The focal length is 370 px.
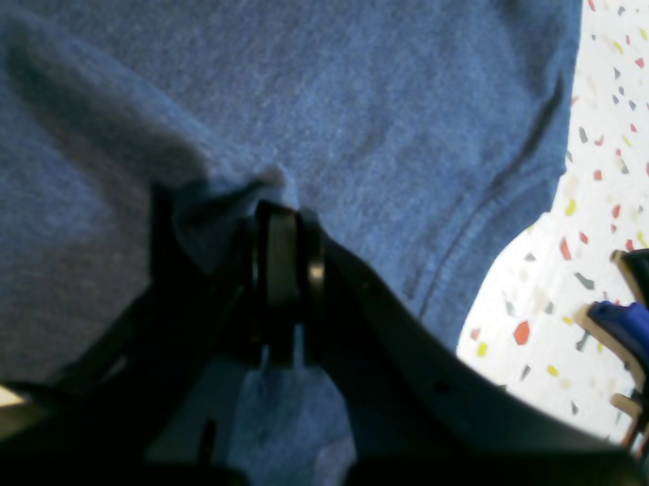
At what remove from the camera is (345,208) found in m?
0.161

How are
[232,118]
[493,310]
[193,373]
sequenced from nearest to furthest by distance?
[193,373] < [232,118] < [493,310]

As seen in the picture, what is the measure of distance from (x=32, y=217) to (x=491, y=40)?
0.773 feet

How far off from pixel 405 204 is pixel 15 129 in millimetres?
151

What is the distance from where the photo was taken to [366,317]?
0.237 ft

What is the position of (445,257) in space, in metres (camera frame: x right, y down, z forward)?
(0.057, 0.007, 0.185)

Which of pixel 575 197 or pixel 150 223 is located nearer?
pixel 150 223

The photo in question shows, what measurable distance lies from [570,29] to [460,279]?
0.589 ft

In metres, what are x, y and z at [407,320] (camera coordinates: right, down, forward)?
(0.016, 0.015, 0.072)

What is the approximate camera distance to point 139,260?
0.110m

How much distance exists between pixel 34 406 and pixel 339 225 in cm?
12.3

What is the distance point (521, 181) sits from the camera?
0.213m

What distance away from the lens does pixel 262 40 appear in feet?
0.484

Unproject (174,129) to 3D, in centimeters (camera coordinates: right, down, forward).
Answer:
(-4.5, -3.4, 10.6)

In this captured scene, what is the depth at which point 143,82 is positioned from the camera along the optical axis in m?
0.108

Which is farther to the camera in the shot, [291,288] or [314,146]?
[314,146]

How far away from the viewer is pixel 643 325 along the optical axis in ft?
0.737

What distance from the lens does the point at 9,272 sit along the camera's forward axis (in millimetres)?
103

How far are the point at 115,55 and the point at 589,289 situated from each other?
0.902 ft

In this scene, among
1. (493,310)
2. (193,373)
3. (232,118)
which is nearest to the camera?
(193,373)

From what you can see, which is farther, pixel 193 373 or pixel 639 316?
pixel 639 316

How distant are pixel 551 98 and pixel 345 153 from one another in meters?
0.149

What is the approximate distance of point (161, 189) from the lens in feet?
0.363
